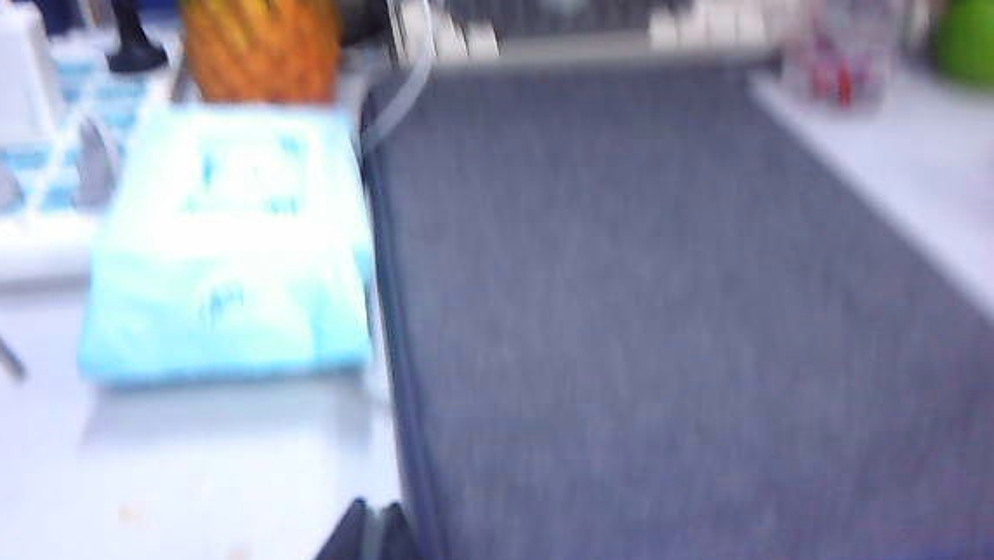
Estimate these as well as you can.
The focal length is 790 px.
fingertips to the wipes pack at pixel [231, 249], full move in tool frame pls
Left by 87 millimeters / down by 104 millimeters / forward by 218 millimeters
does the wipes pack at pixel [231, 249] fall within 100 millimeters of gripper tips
No
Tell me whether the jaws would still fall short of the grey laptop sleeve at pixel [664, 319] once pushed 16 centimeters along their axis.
Yes
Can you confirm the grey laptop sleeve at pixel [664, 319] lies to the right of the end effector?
Yes
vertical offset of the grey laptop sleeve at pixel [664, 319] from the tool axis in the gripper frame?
Down by 135 millimeters
